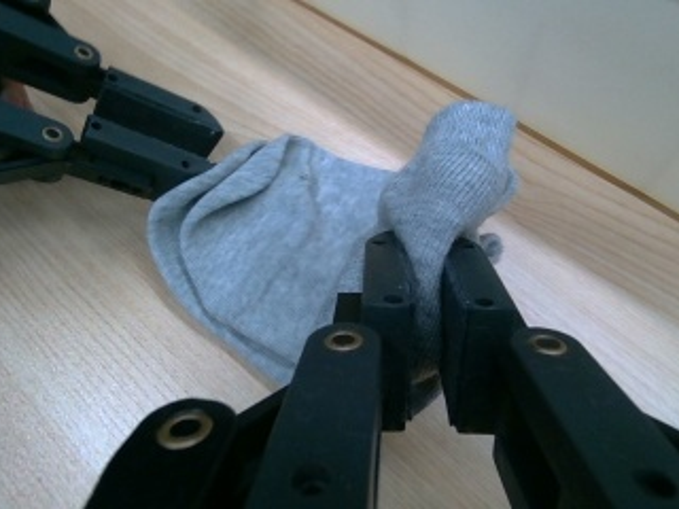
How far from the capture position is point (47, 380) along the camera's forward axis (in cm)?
15.1

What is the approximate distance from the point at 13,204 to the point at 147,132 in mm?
63

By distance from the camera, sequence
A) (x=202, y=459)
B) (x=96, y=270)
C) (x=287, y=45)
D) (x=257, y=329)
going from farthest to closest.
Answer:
(x=287, y=45), (x=96, y=270), (x=257, y=329), (x=202, y=459)

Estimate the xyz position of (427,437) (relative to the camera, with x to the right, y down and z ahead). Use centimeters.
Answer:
(2.6, 5.4, 13.4)

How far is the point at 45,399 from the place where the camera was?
14.8 cm

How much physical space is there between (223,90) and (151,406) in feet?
0.441

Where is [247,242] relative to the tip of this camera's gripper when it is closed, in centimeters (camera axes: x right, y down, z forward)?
(-5.0, -1.3, 4.9)

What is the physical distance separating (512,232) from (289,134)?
90 millimetres

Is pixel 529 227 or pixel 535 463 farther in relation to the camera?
pixel 529 227

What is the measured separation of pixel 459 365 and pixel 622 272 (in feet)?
0.367

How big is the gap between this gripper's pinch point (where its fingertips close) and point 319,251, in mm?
55

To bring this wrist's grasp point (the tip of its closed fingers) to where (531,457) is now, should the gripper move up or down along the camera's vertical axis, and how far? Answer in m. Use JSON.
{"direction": "down", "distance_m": 0.020}

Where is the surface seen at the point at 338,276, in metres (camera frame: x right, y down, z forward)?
(0.000, 0.007, 0.151)

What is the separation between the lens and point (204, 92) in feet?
0.682

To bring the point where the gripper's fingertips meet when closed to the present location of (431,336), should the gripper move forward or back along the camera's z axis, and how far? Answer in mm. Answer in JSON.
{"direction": "back", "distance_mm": 21}

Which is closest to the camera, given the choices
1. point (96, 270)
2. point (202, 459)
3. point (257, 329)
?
point (202, 459)

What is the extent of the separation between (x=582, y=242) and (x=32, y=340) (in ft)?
0.624

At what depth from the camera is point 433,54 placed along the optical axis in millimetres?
188

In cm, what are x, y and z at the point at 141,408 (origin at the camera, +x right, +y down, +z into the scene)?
(-6.0, 4.7, 14.5)

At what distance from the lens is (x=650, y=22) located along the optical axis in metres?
0.119

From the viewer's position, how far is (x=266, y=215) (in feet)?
0.539

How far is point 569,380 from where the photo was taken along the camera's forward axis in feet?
0.193

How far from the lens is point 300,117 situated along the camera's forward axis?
197mm

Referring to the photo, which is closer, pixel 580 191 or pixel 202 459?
pixel 202 459

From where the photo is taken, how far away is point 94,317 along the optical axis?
0.526 ft

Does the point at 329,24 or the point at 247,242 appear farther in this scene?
the point at 329,24

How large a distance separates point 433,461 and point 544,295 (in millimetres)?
66
